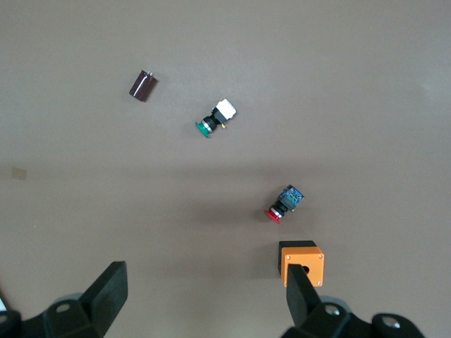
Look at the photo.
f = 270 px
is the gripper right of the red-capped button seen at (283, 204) no
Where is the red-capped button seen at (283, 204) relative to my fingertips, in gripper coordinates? right by 12.9 cm, down by 5.6 cm, forward by 38.7 cm
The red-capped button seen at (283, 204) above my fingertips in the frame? yes
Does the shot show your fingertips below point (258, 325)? no
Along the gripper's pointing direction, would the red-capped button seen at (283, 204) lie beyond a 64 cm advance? no
